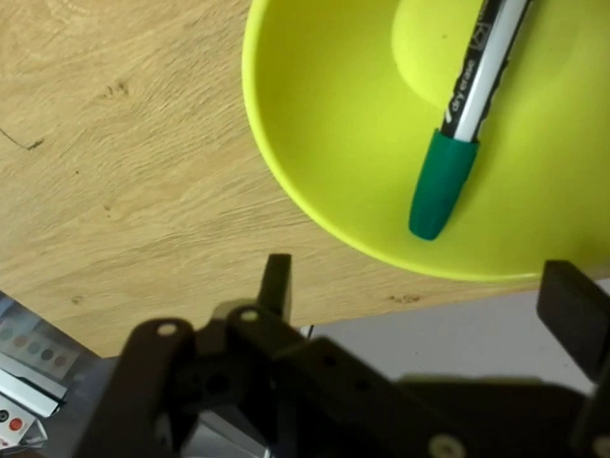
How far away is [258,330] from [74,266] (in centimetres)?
44.3

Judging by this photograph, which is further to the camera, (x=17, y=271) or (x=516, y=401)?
(x=17, y=271)

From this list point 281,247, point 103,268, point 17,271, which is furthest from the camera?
point 17,271

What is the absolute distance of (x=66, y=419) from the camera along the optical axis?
3.159 feet

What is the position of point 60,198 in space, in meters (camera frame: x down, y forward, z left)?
(-0.027, 0.413, 0.213)

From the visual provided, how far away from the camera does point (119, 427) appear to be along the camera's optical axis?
3.21 inches

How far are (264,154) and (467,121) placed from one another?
0.279ft

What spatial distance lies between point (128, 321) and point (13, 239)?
14.6 centimetres

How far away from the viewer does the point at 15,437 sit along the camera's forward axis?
2.922ft

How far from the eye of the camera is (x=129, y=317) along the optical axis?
0.534 meters

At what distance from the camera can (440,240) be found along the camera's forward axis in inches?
8.23

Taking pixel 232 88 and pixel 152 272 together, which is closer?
pixel 232 88

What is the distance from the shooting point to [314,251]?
360 millimetres

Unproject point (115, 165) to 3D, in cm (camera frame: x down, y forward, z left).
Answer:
(-4.8, 36.1, 14.5)

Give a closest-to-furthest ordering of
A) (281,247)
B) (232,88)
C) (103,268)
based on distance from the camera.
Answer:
1. (232,88)
2. (281,247)
3. (103,268)

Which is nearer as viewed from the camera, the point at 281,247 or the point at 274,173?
the point at 274,173

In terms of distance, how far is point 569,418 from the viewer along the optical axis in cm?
8.4

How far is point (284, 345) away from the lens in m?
0.101

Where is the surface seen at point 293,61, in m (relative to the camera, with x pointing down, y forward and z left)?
(-0.064, 0.179, 0.004)

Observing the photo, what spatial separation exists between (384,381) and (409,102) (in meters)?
0.164

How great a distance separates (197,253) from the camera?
408 millimetres

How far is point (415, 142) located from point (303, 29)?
7.8 centimetres
